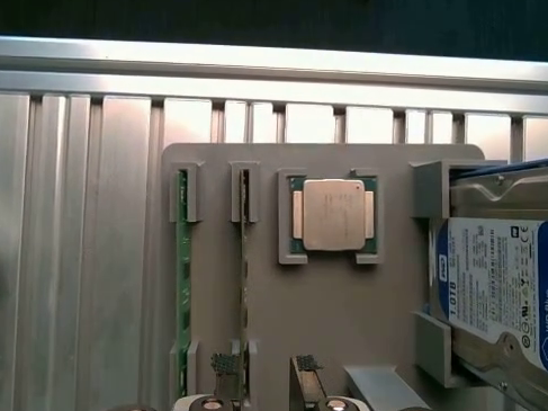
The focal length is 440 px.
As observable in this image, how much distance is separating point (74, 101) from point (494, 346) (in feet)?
0.908

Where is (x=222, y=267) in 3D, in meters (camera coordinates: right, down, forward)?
(-0.033, 0.039, 0.279)

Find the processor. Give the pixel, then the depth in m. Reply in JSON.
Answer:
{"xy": [332, 213], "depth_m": 0.271}

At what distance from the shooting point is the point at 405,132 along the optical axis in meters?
0.298

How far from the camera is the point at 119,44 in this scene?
0.283 metres

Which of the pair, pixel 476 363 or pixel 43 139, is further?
pixel 43 139

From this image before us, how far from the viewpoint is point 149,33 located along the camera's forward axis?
1102 millimetres

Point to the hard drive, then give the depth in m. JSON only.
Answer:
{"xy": [505, 293], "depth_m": 0.206}

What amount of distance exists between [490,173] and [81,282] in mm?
246

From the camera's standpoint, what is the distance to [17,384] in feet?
0.897

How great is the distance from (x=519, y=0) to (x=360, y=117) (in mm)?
1207

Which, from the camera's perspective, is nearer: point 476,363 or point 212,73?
point 476,363

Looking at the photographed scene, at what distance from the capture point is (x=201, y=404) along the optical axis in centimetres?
10.8

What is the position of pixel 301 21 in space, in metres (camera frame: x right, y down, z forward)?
(0.070, -0.476, 1.144)

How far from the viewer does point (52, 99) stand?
278 mm

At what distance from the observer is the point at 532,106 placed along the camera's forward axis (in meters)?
0.306

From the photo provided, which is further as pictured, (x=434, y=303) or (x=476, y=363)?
(x=434, y=303)

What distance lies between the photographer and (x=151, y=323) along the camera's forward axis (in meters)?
0.282

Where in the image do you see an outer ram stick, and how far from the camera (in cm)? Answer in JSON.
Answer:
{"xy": [181, 269], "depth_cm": 25.8}

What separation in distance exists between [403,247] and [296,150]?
0.092m
